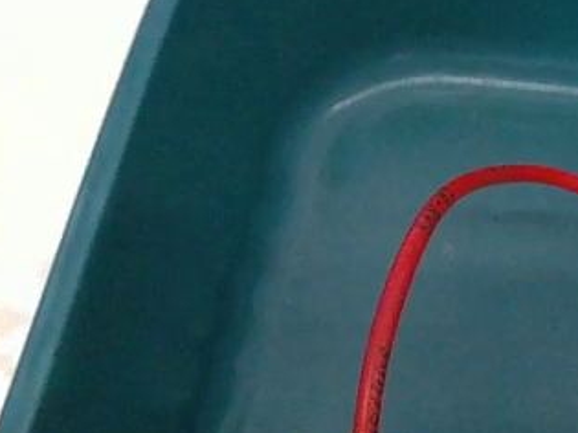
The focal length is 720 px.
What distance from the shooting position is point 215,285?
0.519 feet

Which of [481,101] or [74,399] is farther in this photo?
[481,101]

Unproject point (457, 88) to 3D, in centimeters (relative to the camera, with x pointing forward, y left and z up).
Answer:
(18.1, -4.3, 3.2)

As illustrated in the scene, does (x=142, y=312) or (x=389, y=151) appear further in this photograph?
(x=389, y=151)

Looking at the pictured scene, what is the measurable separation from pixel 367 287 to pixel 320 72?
0.053 metres

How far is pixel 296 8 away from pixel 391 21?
0.089ft

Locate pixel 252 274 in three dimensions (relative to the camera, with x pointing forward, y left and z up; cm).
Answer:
(17.0, 0.8, -1.3)

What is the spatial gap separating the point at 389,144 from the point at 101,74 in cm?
8.6

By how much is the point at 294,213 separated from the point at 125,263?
2.37 inches

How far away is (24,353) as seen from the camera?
11.1 centimetres

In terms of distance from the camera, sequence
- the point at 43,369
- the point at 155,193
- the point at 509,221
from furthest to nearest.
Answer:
1. the point at 509,221
2. the point at 155,193
3. the point at 43,369

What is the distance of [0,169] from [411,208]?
0.113m

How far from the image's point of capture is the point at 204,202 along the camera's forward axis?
14.8 centimetres

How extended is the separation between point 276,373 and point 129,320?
48 mm

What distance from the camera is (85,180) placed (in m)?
0.119

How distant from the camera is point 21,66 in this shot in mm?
217

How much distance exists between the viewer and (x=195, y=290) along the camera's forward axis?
14.9cm

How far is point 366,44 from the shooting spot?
17.6cm

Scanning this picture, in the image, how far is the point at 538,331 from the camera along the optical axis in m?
0.158

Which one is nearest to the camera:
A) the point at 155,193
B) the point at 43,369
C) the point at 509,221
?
the point at 43,369

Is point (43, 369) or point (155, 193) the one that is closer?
point (43, 369)

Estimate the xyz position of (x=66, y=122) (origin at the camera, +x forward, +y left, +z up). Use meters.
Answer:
(0.207, 0.061, 0.026)

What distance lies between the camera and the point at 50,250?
7.59 inches
